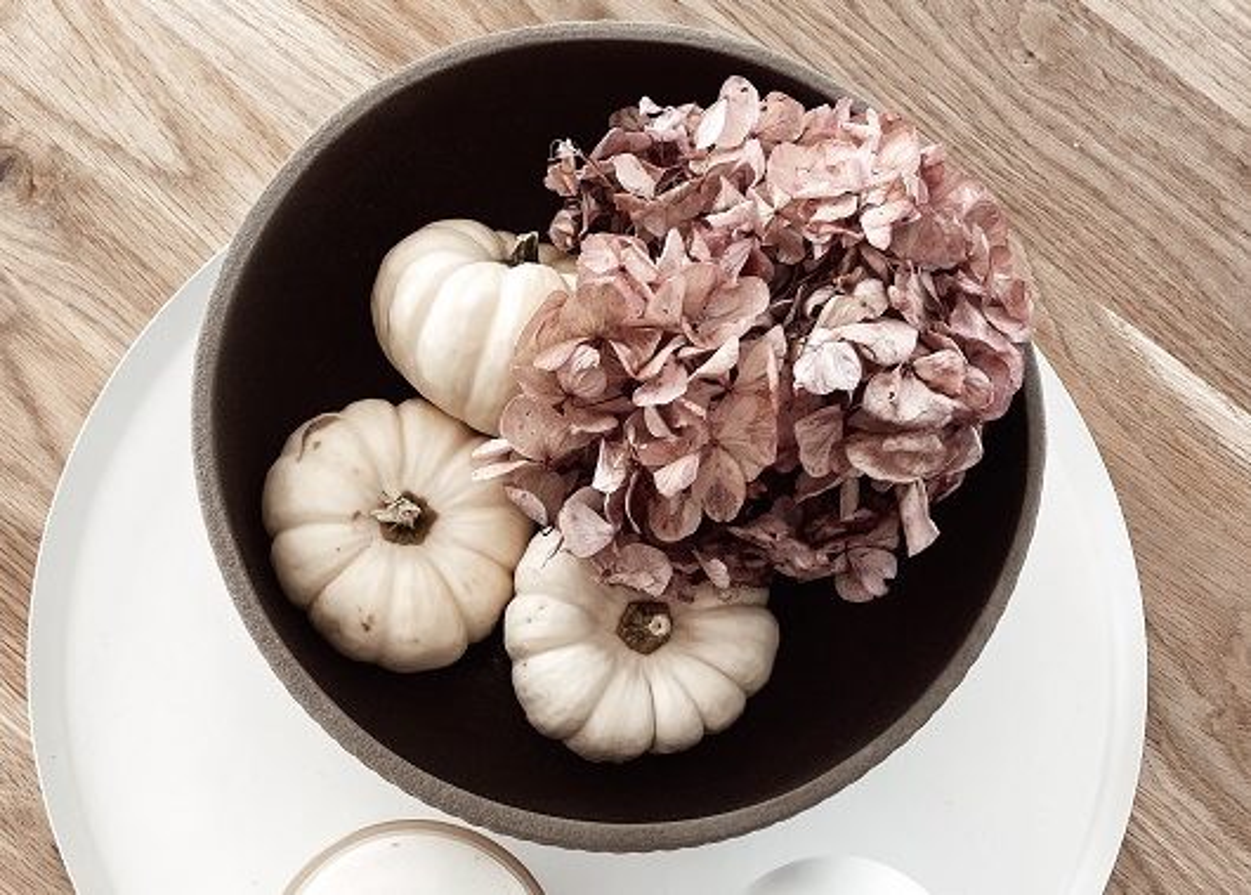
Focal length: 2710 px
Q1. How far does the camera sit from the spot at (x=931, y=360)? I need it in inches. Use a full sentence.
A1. From the lens, the spot at (x=931, y=360) is about 29.4 inches away.

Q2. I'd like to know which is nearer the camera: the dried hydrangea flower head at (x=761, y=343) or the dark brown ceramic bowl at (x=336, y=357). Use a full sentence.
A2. In the depth comparison of the dried hydrangea flower head at (x=761, y=343) and the dark brown ceramic bowl at (x=336, y=357), the closer one is the dried hydrangea flower head.

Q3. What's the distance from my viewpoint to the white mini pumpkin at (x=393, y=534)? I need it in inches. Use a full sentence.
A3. The white mini pumpkin at (x=393, y=534) has a depth from the camera of 33.2 inches.

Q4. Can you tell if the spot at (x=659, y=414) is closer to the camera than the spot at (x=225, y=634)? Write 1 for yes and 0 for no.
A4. 1

